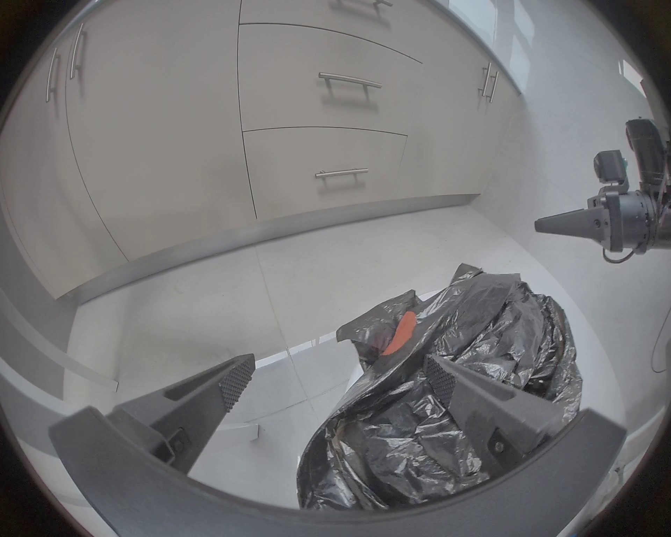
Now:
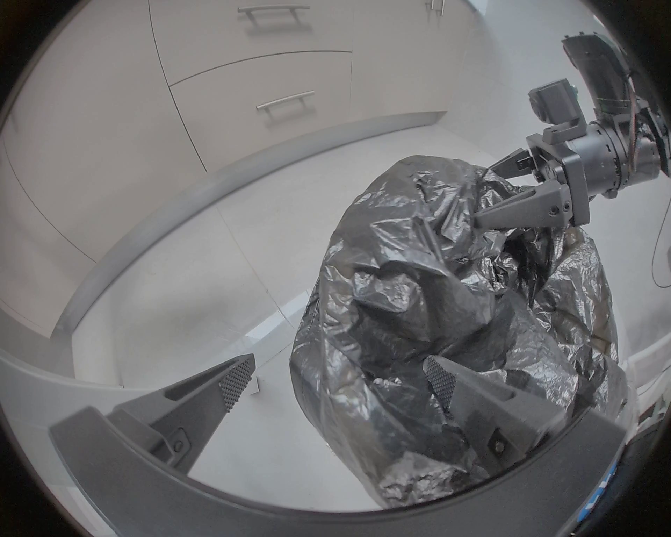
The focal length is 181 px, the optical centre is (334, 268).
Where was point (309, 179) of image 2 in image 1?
[346, 246]
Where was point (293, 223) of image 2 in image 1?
[324, 288]
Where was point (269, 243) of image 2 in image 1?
[299, 302]
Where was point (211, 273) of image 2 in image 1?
[237, 314]
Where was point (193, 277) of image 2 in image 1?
[219, 312]
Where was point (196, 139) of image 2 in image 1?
[255, 188]
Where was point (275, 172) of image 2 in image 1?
[316, 231]
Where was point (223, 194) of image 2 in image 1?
[265, 239]
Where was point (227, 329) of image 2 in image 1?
hidden
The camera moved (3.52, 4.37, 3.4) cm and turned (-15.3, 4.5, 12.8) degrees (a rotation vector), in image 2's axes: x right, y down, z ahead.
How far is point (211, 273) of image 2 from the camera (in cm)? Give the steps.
Same point in image 1: (237, 314)
Lens distortion: too large to triangulate
Estimated depth ≈ 35.1 cm
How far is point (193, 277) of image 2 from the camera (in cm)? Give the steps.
Same point in image 1: (219, 312)
Lens distortion: too large to triangulate
Estimated depth ≈ 34.4 cm
